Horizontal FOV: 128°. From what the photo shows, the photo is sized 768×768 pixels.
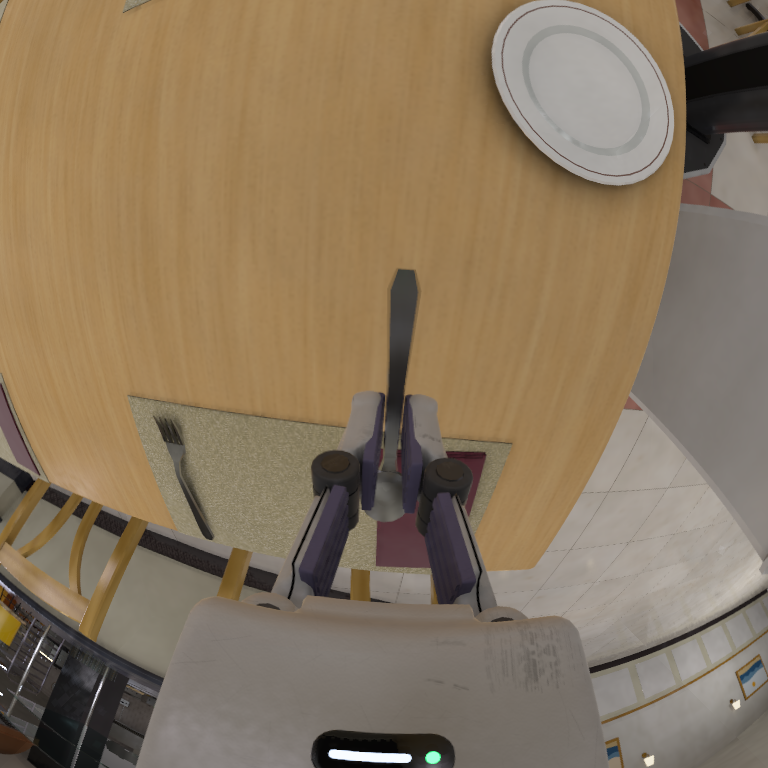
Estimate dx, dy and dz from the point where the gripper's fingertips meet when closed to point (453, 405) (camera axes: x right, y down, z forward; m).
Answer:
(0.050, -0.005, 0.123)

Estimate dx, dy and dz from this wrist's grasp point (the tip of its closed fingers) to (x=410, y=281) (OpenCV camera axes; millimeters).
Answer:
(6, -58, -16)

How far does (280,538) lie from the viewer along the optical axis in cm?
34.7

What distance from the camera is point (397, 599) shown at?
1779 mm

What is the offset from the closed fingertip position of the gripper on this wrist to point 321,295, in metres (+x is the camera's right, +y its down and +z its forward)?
(-0.045, -0.080, 0.088)

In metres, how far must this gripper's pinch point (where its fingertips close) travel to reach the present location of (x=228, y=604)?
0.095

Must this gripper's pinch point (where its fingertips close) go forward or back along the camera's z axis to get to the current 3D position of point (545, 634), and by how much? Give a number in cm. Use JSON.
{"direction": "back", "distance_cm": 9.2}

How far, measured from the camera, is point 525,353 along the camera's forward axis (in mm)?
235

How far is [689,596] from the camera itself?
2185 millimetres

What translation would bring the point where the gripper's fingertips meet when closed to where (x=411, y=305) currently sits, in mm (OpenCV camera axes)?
(7, -50, -12)

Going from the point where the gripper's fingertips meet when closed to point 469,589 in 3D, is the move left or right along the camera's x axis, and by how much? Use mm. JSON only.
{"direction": "right", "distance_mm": 17}

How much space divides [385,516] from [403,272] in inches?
4.78

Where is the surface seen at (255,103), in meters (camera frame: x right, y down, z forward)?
(-0.084, -0.183, 0.160)

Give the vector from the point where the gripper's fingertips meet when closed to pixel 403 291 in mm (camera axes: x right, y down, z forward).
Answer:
(4, -54, -14)

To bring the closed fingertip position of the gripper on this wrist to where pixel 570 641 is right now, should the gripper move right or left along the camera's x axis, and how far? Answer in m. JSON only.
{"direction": "right", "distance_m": 0.028}

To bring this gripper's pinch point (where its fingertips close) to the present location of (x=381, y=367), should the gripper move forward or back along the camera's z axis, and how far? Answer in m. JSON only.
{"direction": "forward", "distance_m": 0.111}

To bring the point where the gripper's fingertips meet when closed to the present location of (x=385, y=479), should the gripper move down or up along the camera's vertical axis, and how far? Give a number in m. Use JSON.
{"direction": "down", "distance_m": 0.025}

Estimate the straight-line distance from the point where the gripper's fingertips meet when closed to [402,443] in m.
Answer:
0.006
